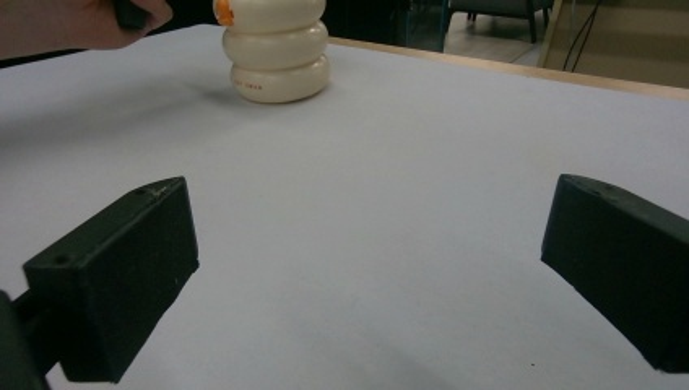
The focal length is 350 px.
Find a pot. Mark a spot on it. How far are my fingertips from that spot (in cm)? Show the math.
Where the fingertips would meet: pixel (371, 221), depth ≈ 11.2 cm
Pot: pixel (278, 49), depth ≈ 31.2 cm
Forward = object depth − fingertip depth = 31.2 − 11.2 = 20.0 cm
Right of the fingertips ≈ -6.6 cm
Down from the fingertips ≈ -13.8 cm
Straight-line distance = √(forward² + right² + down²) = √(20.0² + (-6.6)² + (-13.8)²) = 25.2 cm
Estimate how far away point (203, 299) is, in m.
0.165
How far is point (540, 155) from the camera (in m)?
0.249
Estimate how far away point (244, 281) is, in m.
0.173
